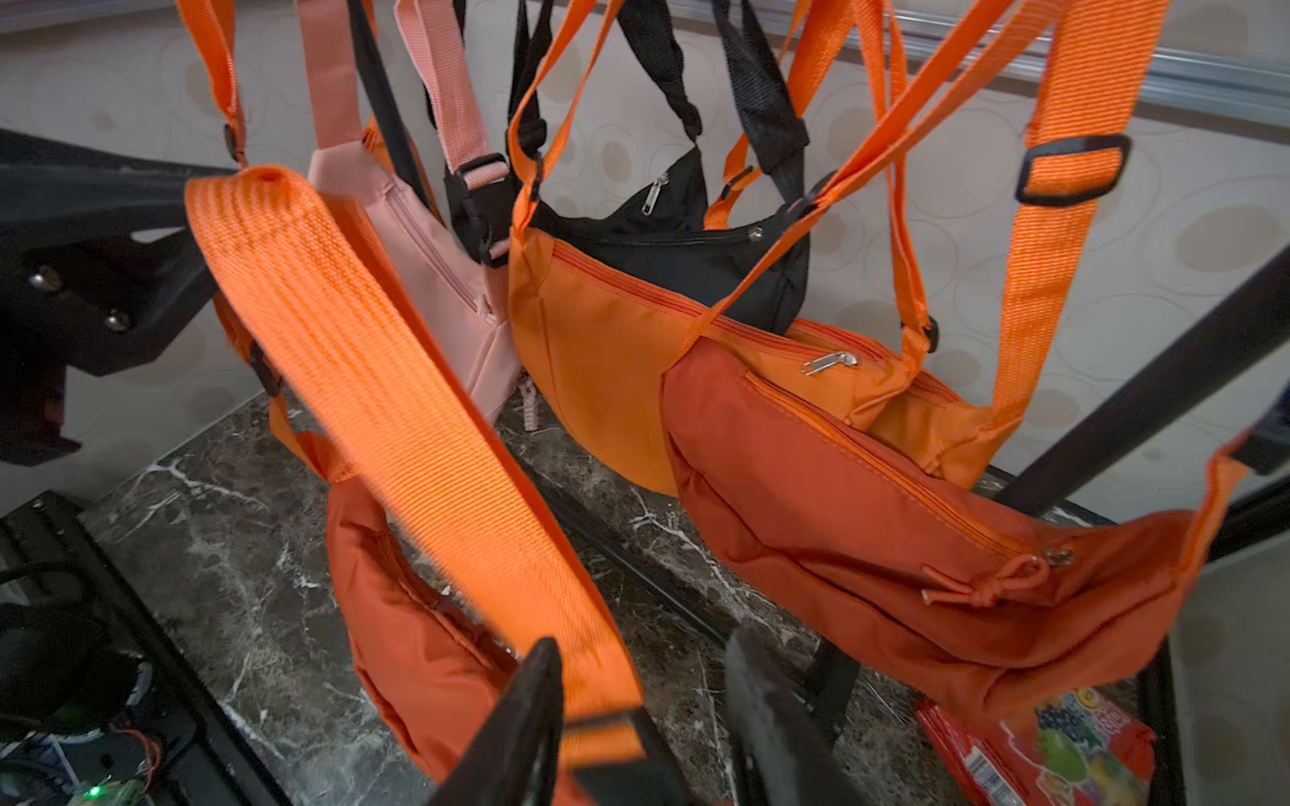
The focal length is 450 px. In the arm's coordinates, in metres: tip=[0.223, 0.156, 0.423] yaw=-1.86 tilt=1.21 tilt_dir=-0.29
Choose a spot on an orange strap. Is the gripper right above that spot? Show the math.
Orange strap: pixel (365, 365)
Spot straight below the gripper: (634, 799)
Error right in the picture ≈ -0.089 m
Error up in the picture ≈ 0.075 m
Picture right, in the arm's axes = (cos(yaw), sin(yaw)) = (cos(-1.86), sin(-1.86)) = (-0.285, -0.958)
Picture up, in the arm's axes = (-sin(yaw), cos(yaw)) = (0.958, -0.285)
Move = error right × picture right + error up × picture up = -0.089 × (-0.285, -0.958) + 0.075 × (0.958, -0.285) = (0.097, 0.064) m
Target = tip + move = (0.223, 0.156) + (0.097, 0.064) = (0.320, 0.220) m
Distance to move = √(0.097² + 0.064²) = 0.116 m
Lined up (within 0.02 m)? 0.116 ≥ 0.02, so no
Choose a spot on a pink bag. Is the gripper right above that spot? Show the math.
Pink bag: pixel (454, 289)
Spot straight below the gripper: (634, 799)
Error right in the picture ≈ -0.184 m
Error up in the picture ≈ 0.339 m
Picture right, in the arm's axes = (cos(yaw), sin(yaw)) = (cos(-1.86), sin(-1.86)) = (-0.285, -0.958)
Picture up, in the arm's axes = (-sin(yaw), cos(yaw)) = (0.958, -0.285)
Move = error right × picture right + error up × picture up = -0.184 × (-0.285, -0.958) + 0.339 × (0.958, -0.285) = (0.377, 0.080) m
Target = tip + move = (0.223, 0.156) + (0.377, 0.080) = (0.600, 0.236) m
Distance to move = √(0.377² + 0.080²) = 0.385 m
Lined up (within 0.02 m)? 0.385 ≥ 0.02, so no
